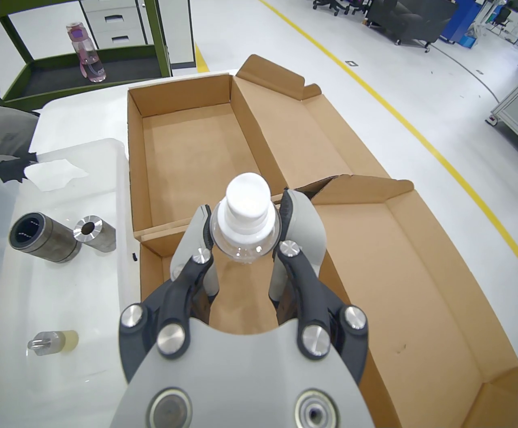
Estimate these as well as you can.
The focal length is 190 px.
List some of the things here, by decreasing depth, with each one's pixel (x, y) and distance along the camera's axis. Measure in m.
- white drawer cabinet: [133, 37], 1.360 m
- white drawer cabinet: [111, 20], 1.237 m
- pink water bottle: [91, 67], 0.752 m
- metal cylinder: [92, 231], 0.261 m
- open brown cardboard box: [440, 355], 0.221 m

